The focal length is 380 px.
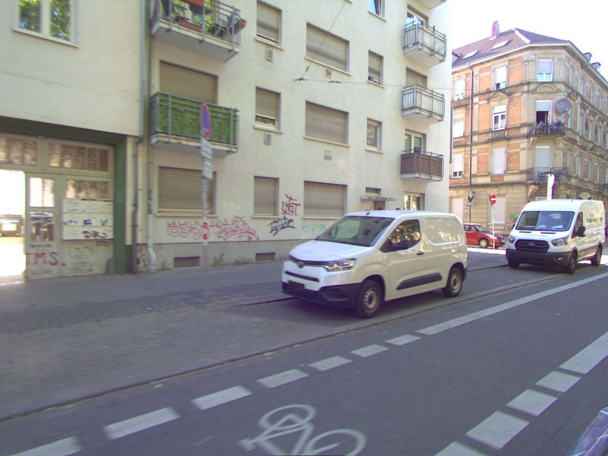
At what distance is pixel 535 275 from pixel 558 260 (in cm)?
148

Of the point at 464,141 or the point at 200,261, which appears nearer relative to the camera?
the point at 200,261

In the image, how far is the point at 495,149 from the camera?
3196 centimetres

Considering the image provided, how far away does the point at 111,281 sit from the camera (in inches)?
339

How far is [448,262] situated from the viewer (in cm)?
780

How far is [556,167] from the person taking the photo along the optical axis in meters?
29.6

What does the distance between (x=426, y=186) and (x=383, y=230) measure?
40.8ft

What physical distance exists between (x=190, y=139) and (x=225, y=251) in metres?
3.38

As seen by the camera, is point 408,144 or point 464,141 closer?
point 408,144

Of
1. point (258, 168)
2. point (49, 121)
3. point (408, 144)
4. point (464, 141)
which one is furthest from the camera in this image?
point (464, 141)

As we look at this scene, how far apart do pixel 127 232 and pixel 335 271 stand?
244 inches

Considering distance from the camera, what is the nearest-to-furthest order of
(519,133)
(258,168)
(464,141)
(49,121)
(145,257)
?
(49,121), (145,257), (258,168), (519,133), (464,141)

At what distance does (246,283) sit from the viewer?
8490 millimetres

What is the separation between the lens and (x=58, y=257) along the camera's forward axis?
9130 millimetres

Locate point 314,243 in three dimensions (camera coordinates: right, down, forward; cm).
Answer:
(19, 26, 691)

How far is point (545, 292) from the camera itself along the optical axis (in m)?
8.38

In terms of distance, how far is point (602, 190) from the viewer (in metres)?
36.8

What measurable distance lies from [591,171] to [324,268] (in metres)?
39.7

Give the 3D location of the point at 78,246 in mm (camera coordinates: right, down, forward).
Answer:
(-5552, 449, 9361)

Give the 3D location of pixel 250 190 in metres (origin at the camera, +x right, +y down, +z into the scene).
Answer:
(-1.67, -1.15, 11.93)

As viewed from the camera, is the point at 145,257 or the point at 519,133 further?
the point at 519,133

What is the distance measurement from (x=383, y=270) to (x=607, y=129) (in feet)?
146

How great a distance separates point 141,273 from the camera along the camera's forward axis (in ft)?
31.4
